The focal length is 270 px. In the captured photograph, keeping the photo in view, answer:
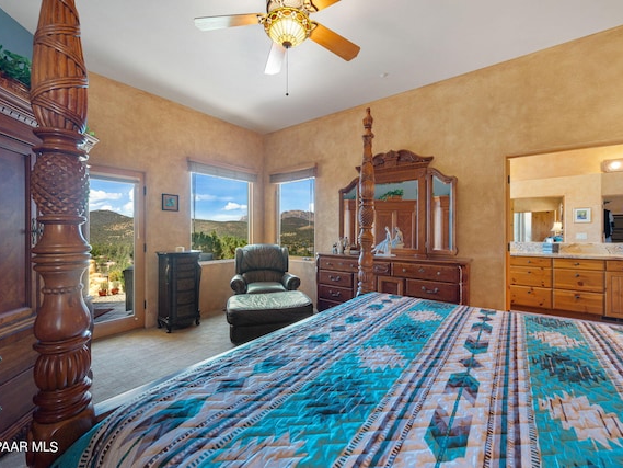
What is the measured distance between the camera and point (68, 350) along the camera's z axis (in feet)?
2.27

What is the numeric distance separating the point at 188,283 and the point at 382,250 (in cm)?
261

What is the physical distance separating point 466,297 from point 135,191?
13.7 ft

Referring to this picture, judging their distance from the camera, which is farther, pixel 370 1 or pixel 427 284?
pixel 427 284

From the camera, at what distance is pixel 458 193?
3.38 metres

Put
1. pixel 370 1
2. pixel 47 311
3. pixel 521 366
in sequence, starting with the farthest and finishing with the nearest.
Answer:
pixel 370 1 → pixel 521 366 → pixel 47 311

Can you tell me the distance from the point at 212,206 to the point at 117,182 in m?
1.38

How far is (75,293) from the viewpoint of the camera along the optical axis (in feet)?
2.38

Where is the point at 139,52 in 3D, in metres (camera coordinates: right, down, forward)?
(-1.75, -1.84, 2.68)

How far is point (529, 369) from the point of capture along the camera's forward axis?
104cm

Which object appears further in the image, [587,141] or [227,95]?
[227,95]

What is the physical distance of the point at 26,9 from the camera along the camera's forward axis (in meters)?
2.17

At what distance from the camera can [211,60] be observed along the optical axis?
9.41 ft

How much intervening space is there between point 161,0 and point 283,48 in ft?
3.33

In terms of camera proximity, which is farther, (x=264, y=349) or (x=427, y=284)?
(x=427, y=284)

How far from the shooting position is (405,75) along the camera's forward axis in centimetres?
326

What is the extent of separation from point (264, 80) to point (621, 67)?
136 inches

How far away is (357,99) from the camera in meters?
3.84

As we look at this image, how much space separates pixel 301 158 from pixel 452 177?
232 cm

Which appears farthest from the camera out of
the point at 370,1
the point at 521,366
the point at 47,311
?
the point at 370,1

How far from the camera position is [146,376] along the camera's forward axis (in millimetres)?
2295

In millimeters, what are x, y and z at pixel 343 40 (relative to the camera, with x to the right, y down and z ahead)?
(229, -1446, 2049)

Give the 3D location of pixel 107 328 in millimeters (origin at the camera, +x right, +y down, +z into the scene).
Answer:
(-2453, 1132, 3162)
